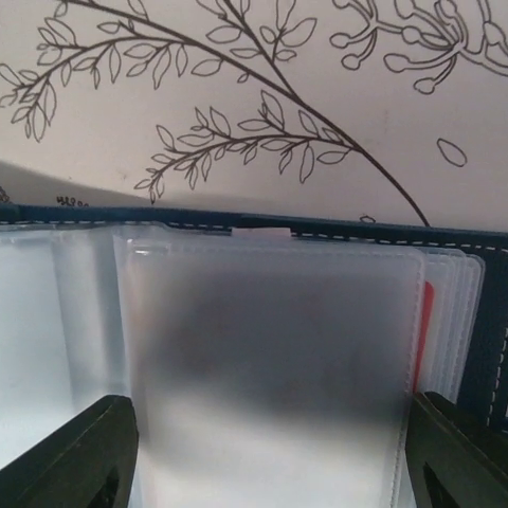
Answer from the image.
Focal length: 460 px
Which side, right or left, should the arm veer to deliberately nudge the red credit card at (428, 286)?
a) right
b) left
a
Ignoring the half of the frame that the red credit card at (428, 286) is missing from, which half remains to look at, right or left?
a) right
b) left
a
